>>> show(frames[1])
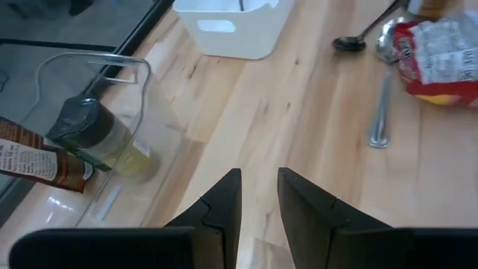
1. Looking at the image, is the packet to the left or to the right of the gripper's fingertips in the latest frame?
left
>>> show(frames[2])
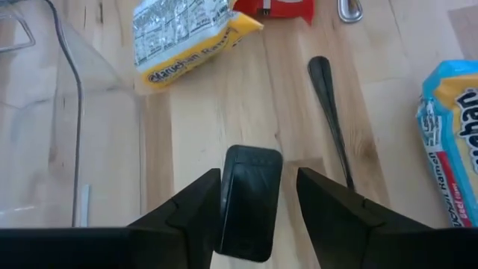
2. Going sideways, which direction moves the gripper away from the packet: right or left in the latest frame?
left
